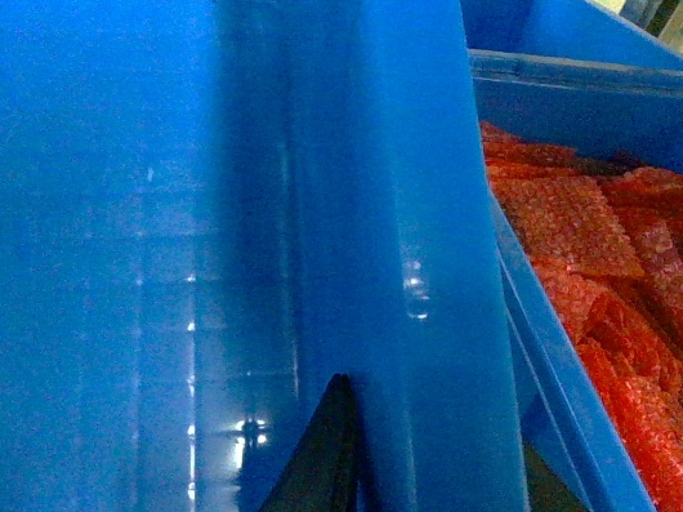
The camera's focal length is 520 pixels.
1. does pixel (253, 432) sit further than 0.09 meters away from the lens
Yes
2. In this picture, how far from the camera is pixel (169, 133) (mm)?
243 millimeters
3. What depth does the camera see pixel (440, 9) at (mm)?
80 millimeters
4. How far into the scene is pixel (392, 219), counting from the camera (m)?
0.071 meters
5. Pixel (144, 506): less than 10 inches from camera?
Yes
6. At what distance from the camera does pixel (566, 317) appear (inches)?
13.8 inches
